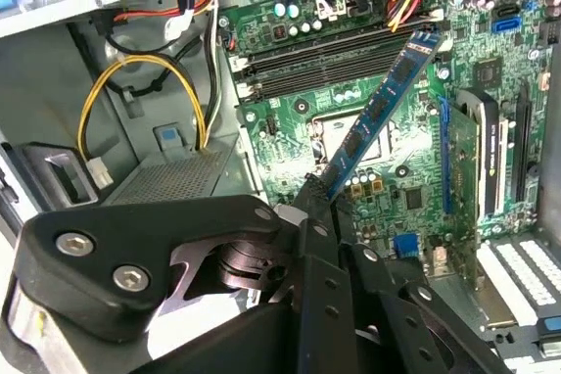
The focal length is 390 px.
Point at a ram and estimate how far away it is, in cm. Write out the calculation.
Pixel: (375, 110)
Endpoints: (326, 186), (430, 33)
Span in pixels = √((430 - 326)² + (186 - 33)²) = 185 px
Real span ≈ 6.8 cm
Distance from the camera = focal length · real span / span in pixels = 390 · 6.8 / 185 = 14.3 cm
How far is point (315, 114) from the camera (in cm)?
31.9
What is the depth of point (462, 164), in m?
0.290
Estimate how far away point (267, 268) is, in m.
0.113
